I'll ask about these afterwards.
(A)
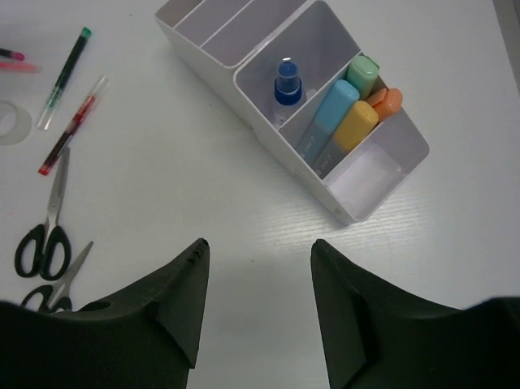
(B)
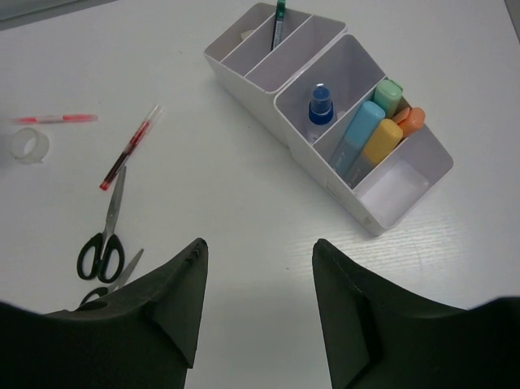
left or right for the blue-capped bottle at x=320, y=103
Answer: Right
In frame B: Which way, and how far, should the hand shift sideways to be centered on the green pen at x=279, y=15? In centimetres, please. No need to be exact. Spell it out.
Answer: Two centimetres right
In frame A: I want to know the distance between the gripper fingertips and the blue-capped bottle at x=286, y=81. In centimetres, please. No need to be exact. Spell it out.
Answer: Fourteen centimetres
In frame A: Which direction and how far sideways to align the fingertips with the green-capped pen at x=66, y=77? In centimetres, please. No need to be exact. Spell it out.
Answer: Twenty-four centimetres left
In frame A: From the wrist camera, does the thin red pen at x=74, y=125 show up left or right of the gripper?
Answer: Left
